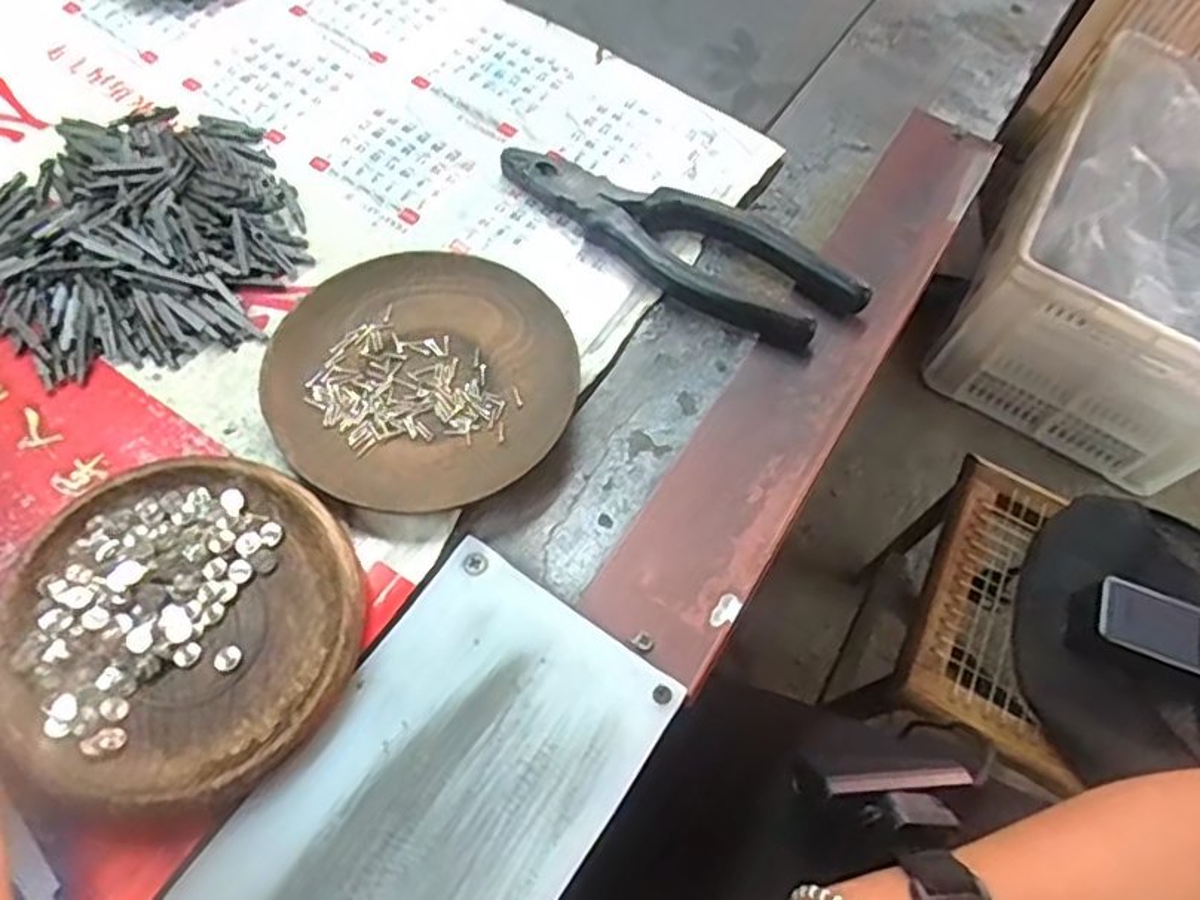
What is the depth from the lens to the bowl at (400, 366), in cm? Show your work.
Opposite edges: (258, 383), (580, 383)
Actual size across the view: about 12.5 cm
Apparent size = 580 - 258 = 322 px
Focal length: about 840 px
Depth = focal length * actual size / apparent size = 840 * 12.5 / 322 = 32.6 cm
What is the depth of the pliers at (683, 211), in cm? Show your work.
Opposite edges: (505, 148), (847, 317)
Actual size across the view: about 16.8 cm
Apparent size = sqrt((847 - 505)^2 + (317 - 148)^2) = 381 px
Depth = focal length * actual size / apparent size = 840 * 16.8 / 381 = 37.0 cm
